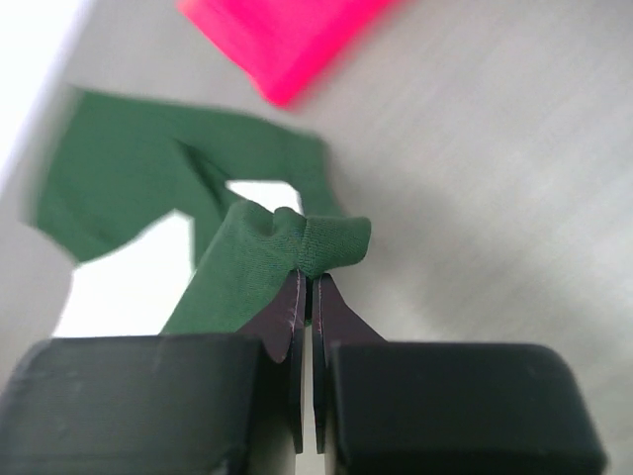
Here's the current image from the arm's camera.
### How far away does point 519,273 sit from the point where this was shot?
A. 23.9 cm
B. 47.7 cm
A. 23.9 cm

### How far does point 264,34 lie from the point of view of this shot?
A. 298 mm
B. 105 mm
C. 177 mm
A. 298 mm

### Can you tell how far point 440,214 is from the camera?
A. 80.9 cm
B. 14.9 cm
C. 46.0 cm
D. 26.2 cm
D. 26.2 cm

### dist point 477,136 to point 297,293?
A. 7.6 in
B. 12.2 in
A. 7.6 in

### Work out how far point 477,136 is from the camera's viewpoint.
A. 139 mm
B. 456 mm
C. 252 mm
C. 252 mm

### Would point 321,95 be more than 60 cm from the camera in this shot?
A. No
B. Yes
A. No

